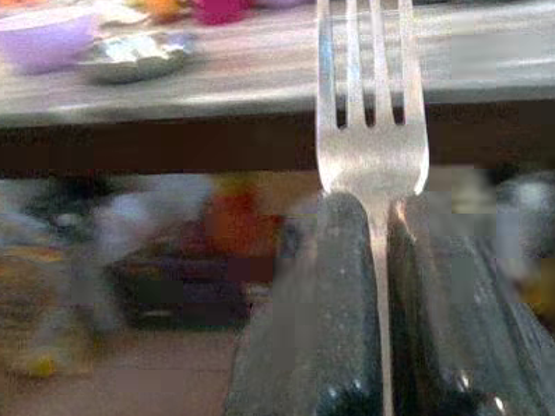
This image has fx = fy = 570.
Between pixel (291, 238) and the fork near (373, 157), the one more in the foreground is pixel (291, 238).
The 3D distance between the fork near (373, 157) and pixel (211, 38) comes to 29 in.
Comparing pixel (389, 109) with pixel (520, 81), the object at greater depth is pixel (520, 81).
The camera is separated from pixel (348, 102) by 5 in.
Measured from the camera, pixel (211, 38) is 32 in away.
